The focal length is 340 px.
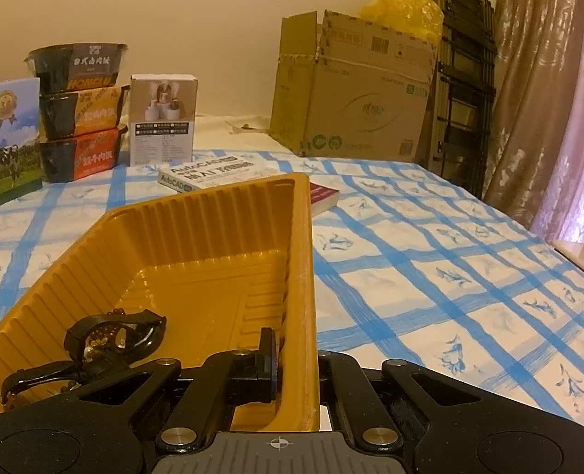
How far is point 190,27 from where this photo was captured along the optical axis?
1018 mm

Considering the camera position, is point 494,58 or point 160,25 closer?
point 160,25

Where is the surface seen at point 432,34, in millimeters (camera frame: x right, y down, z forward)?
(544, -787, 1078)

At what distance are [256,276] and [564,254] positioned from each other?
102.4cm

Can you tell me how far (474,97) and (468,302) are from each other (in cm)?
153.5

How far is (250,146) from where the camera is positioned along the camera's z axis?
2.956ft

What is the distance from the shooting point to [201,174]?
0.560 m

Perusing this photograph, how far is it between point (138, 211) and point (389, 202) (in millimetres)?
477

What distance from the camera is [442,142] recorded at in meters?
1.460

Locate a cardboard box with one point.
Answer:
[362,108]

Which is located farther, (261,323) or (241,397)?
(261,323)

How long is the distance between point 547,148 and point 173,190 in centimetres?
161.3

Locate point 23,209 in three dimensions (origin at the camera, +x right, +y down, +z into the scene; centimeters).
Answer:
(-40.2, -4.8, 39.9)

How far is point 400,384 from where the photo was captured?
72 millimetres

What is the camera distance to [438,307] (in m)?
0.352

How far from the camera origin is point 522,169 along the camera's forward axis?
1.404 m

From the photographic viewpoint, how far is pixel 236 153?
0.803 metres

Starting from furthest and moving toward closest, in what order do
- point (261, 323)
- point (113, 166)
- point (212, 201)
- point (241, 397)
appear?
point (113, 166), point (212, 201), point (261, 323), point (241, 397)
